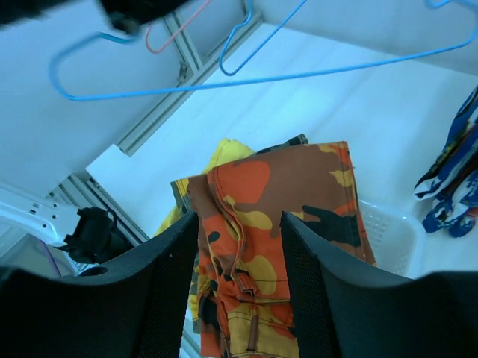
Query: Which side border of the image, right or left, has more space between it and the white basket at pixel (391, 231)?
Result: left
Query: If the camera wanted to lean toward the white basket at pixel (391, 231), which way would it lean, left or right?
Result: right
